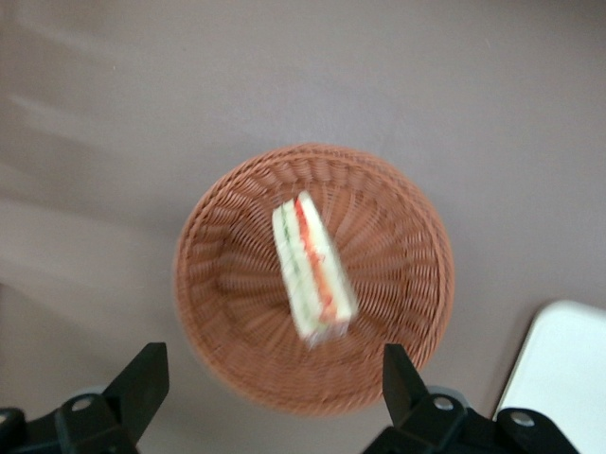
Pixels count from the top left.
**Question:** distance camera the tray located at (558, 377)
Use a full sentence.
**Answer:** In camera coordinates, the tray located at (558, 377) has a depth of 44.7 centimeters.

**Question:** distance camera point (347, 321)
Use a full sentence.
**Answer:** In camera coordinates, point (347, 321) has a depth of 31.5 centimeters.

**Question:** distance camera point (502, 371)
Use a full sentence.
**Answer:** In camera coordinates, point (502, 371) has a depth of 45.0 centimeters.

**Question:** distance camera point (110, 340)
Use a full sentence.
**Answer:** In camera coordinates, point (110, 340) has a depth of 45.4 centimeters.

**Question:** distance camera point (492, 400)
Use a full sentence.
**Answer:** In camera coordinates, point (492, 400) has a depth of 45.6 centimeters.

